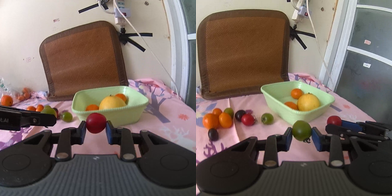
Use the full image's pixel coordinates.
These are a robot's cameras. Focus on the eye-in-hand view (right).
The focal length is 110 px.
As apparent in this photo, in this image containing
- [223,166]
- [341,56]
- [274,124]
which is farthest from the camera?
[341,56]

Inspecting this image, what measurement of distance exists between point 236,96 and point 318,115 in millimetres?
284

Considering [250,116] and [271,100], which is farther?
[271,100]

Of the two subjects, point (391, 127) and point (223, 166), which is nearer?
point (223, 166)

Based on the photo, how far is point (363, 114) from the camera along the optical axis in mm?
377

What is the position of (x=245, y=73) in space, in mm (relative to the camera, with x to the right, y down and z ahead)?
(-202, -104, 429)

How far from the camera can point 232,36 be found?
32.8cm

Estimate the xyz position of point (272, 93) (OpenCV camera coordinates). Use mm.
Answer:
(-68, -14, 355)

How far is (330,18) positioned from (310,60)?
0.306 metres

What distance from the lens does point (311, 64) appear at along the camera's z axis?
0.621 metres

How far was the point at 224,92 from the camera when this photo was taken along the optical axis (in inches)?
13.72

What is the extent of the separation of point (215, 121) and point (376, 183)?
0.855 ft

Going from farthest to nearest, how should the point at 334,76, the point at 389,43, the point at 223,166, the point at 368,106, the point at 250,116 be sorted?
the point at 334,76
the point at 368,106
the point at 389,43
the point at 250,116
the point at 223,166

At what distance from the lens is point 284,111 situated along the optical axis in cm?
25.3

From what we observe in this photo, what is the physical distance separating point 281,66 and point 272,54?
0.074 m

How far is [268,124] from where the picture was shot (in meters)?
0.251

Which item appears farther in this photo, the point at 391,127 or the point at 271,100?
the point at 271,100

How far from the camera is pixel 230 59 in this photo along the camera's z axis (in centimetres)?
36.5

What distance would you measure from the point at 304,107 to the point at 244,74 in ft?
0.987

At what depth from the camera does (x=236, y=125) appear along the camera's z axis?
0.230 m

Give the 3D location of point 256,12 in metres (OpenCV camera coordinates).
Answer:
(-0.153, -0.332, 0.325)

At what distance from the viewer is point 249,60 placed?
40.8 cm

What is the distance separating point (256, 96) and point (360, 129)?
332 millimetres
